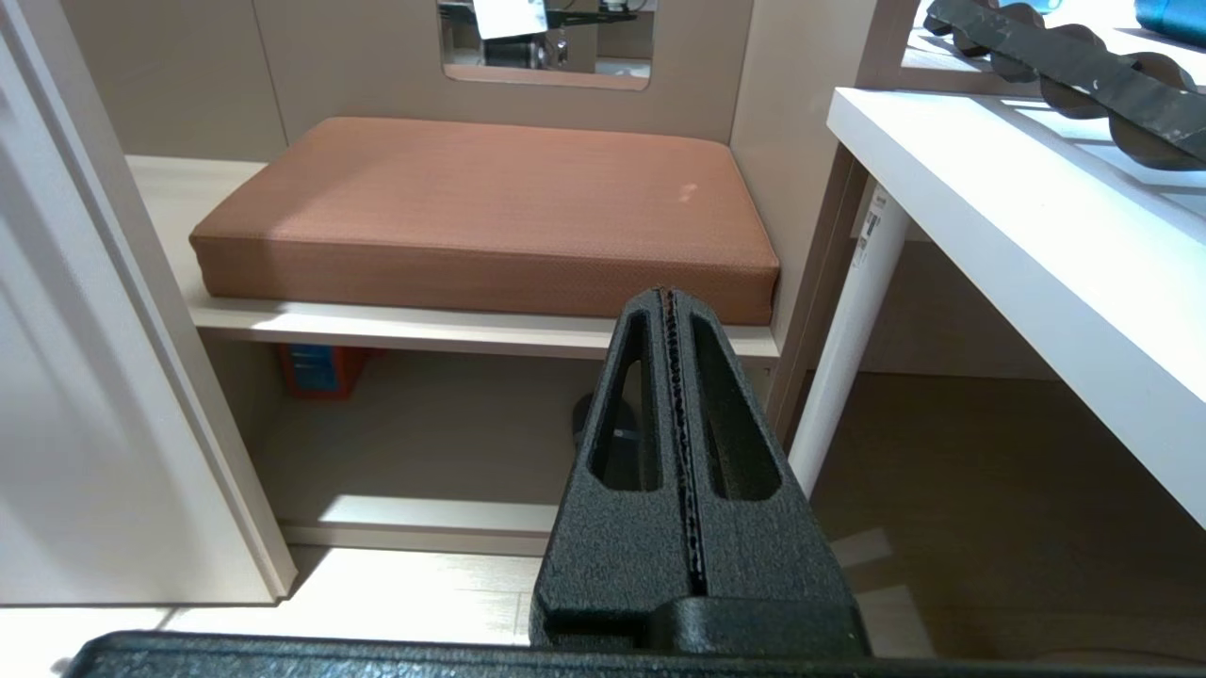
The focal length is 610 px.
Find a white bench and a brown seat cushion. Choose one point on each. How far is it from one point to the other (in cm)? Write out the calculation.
White bench: pixel (1018, 245), depth: about 30.1 cm
Brown seat cushion: pixel (490, 208), depth: about 75.6 cm
Offset across the image: about 36.7 cm
Depth offset = 75.6 - 30.1 = 45.5 cm
Straight-line distance = sqrt(offset across the image^2 + depth offset^2) = sqrt(36.7^2 + 45.5^2) = 58.5 cm
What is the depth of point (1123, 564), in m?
0.987
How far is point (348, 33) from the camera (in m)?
0.955
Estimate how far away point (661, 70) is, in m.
0.979
